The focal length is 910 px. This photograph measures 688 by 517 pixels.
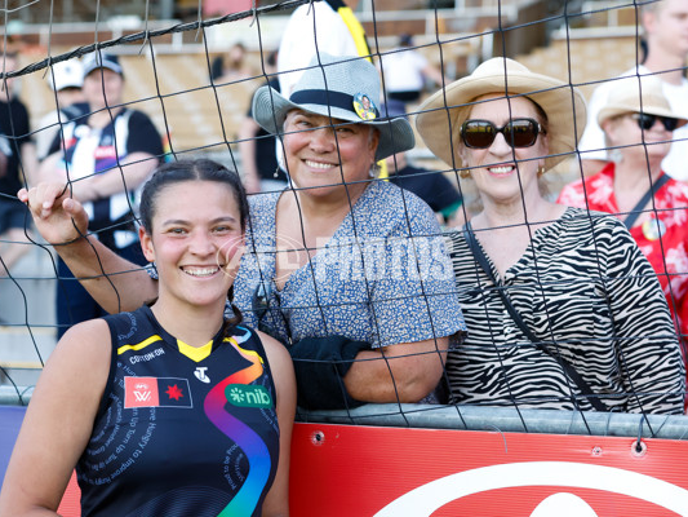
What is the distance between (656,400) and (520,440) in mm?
615

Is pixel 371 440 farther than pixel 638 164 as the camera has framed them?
No

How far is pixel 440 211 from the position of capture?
4.71 metres

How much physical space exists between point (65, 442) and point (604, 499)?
3.95ft

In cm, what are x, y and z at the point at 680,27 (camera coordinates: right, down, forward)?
(176, -121, 478)

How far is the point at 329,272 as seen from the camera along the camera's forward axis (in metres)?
2.47

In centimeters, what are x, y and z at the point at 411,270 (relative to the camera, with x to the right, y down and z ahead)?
(18, 3, 244)

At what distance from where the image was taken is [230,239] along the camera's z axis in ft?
7.01

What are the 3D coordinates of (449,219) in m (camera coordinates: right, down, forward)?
(0.58, -0.22, 5.02)

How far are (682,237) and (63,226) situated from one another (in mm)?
2183

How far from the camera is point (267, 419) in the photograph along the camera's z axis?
2079 millimetres

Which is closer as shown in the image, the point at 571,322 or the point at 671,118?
the point at 571,322

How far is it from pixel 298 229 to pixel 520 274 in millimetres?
649

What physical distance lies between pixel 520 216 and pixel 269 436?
44.4 inches

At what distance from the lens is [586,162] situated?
14.2ft

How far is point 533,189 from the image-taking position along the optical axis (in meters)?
2.79

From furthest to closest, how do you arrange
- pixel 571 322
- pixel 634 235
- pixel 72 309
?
pixel 72 309, pixel 634 235, pixel 571 322

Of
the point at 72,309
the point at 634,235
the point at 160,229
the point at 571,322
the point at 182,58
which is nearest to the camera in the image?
the point at 160,229

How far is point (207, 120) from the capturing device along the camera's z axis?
13.2m

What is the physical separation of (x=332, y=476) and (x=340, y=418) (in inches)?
6.1

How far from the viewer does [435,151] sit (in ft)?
10.0

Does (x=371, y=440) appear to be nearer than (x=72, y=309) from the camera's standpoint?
Yes

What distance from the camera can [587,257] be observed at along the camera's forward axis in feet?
8.44
